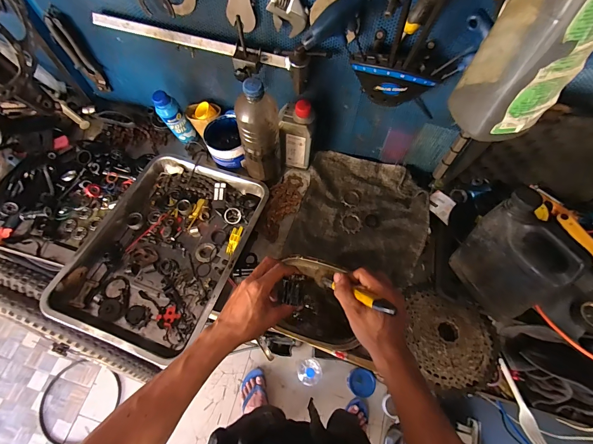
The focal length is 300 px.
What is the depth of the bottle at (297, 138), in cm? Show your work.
Opposite edges: (300, 99), (300, 169)
True size ≈ 15.0 cm
Apparent size = 169 − 99 = 70 px
Depth = focal length × true size ÷ apparent size = 300 × 15.0 ÷ 70 = 64.3 cm
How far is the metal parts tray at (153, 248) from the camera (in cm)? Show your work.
Opposite edges: (201, 165), (110, 344)
True size ≈ 40.8 cm
Apparent size = √((201 − 110)² + (344 − 165)²) = 201 px
Depth = focal length × true size ÷ apparent size = 300 × 40.8 ÷ 201 = 60.9 cm
